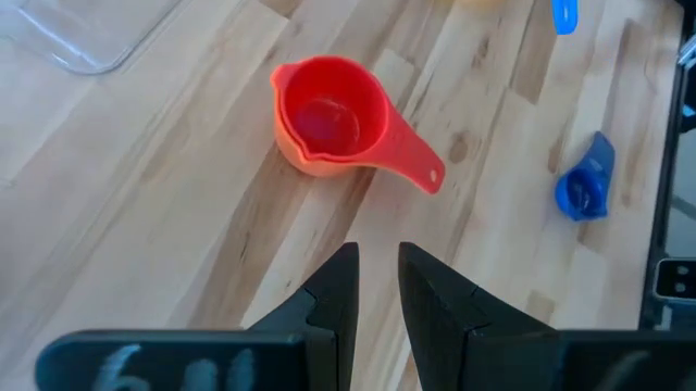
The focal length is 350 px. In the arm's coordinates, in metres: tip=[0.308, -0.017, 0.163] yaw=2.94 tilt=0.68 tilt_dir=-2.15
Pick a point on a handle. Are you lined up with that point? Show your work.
Handle: pixel (405, 155)
Going straight down, the gripper lands at: (299, 282)
Error right in the picture ≈ 0.068 m
Error up in the picture ≈ 0.091 m
Picture right, in the arm's axes = (cos(yaw), sin(yaw)) = (cos(2.94), sin(2.94)) = (-0.980, 0.200)
Picture up, in the arm's axes = (-sin(yaw), cos(yaw)) = (-0.200, -0.980)
Move = error right · picture right + error up · picture up = 0.068 · (-0.980, 0.200) + 0.091 · (-0.200, -0.980) = (-0.085, -0.076) m
Target = tip + move = (0.308, -0.017) + (-0.085, -0.076) = (0.223, -0.093) m
Length of the move = √((-0.085)² + (-0.076)²) = 0.114 m
Lined up (within 0.02 m)? 0.114 ≥ 0.02, so no
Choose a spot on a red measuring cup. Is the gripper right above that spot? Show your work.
Red measuring cup: pixel (344, 130)
Going straight down, the gripper lands at: (299, 282)
Error right in the picture ≈ 0.031 m
Error up in the picture ≈ 0.124 m
Picture right, in the arm's axes = (cos(yaw), sin(yaw)) = (cos(2.94), sin(2.94)) = (-0.980, 0.200)
Picture up, in the arm's axes = (-sin(yaw), cos(yaw)) = (-0.200, -0.980)
Move = error right · picture right + error up · picture up = 0.031 · (-0.980, 0.200) + 0.124 · (-0.200, -0.980) = (-0.055, -0.115) m
Target = tip + move = (0.308, -0.017) + (-0.055, -0.115) = (0.253, -0.132) m
Length of the move = √((-0.055)² + (-0.115)²) = 0.127 m
Lined up (within 0.02 m)? 0.127 ≥ 0.02, so no
